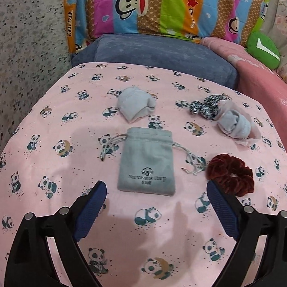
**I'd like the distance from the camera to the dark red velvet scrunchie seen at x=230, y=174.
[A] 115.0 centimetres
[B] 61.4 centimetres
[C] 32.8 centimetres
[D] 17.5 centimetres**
[D]

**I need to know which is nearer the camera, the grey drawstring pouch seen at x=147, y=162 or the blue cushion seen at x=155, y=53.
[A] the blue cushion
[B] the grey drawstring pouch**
[B]

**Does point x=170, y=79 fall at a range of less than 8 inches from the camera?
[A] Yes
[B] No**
[B]

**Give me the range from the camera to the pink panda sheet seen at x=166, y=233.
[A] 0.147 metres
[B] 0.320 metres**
[A]

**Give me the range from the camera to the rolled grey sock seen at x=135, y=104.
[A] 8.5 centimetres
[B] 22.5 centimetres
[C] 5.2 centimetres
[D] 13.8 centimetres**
[B]

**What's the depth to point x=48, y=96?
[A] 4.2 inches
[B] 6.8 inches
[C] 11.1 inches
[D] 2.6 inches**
[C]

